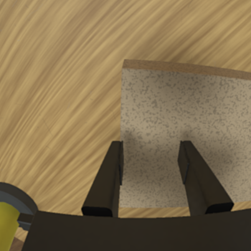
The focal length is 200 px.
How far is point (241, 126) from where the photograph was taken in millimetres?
152

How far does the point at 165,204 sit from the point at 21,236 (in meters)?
0.324

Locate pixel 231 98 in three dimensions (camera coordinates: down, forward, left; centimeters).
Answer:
(-2.1, 14.0, -8.3)

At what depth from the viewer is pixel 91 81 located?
185 mm

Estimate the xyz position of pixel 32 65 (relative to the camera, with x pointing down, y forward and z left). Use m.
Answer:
(-0.058, 0.177, 0.092)

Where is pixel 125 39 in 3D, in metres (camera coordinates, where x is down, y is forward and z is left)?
(-0.076, 0.165, 0.000)

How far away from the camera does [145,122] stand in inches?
6.00

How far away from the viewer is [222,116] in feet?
0.485

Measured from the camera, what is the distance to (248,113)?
0.146 meters

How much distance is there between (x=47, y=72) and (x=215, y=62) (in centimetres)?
16.3

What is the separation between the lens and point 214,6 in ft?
0.479

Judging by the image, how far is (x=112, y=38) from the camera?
16.5 cm

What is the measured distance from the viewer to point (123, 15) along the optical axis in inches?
6.11

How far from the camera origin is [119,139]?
0.699 ft
